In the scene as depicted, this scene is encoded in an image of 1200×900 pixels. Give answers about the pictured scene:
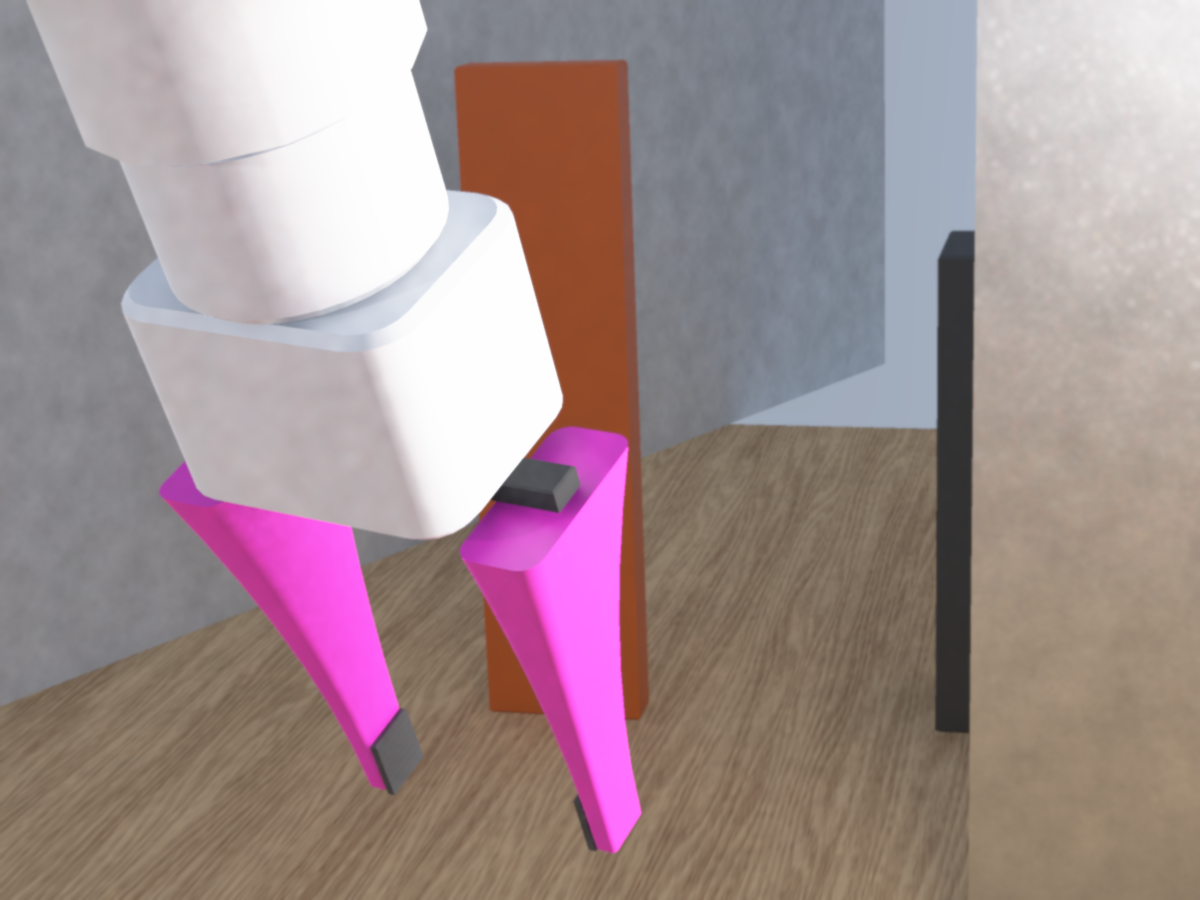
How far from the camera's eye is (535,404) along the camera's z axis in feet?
1.42

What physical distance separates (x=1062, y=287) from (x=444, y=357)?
168.9cm

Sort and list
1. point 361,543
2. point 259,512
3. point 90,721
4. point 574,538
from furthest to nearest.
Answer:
point 361,543, point 90,721, point 259,512, point 574,538

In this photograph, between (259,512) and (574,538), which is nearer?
(574,538)

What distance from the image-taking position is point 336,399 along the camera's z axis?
399 millimetres

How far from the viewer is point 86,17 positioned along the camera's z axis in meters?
0.35

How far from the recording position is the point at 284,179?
37.6cm

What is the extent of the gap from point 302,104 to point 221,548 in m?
0.14

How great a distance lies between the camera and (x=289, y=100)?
1.190ft

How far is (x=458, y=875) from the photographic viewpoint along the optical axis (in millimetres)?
2480

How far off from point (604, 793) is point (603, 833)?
0.01 m

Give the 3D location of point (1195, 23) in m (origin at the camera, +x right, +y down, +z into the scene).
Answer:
(0.559, -0.400, 1.918)

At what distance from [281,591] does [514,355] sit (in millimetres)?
96

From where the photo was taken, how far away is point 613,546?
450mm

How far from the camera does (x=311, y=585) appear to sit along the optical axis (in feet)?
1.60

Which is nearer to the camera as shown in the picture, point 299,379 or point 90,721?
point 299,379

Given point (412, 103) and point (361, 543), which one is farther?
point (361, 543)

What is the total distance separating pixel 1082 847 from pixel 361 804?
3.210 ft

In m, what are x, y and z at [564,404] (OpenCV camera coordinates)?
(-0.049, -0.063, 2.822)

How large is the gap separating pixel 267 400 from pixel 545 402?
0.199ft

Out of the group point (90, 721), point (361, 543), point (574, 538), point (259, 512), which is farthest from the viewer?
point (361, 543)

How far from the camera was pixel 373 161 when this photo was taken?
0.38 m

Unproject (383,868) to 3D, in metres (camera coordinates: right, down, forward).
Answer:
(-0.265, 0.513, 2.505)
